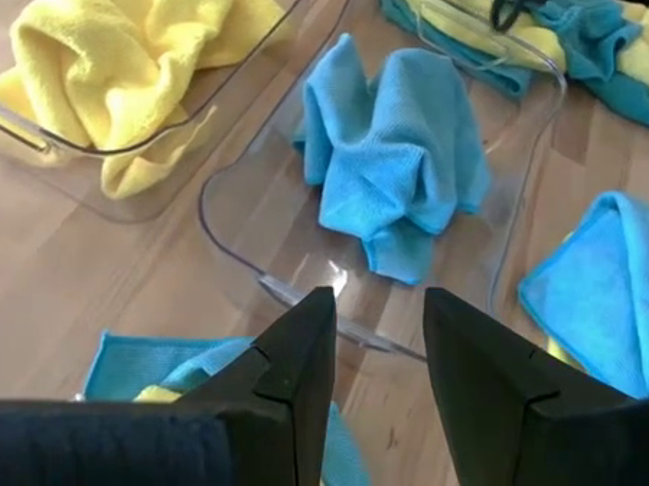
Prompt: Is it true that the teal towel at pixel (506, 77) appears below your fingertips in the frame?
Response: no

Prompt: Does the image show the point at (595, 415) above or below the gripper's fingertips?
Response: below

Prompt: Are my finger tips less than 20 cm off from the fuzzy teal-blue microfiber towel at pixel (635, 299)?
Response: no

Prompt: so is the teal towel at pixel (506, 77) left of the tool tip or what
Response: no

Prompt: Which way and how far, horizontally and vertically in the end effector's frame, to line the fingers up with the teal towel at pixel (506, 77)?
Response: right 14.9 cm; up 4.2 cm

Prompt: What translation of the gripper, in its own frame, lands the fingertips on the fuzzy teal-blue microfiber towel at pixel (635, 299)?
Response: right 19.7 cm; down 10.3 cm; forward 19.8 cm

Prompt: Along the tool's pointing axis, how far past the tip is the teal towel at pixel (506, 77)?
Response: 38.3 cm

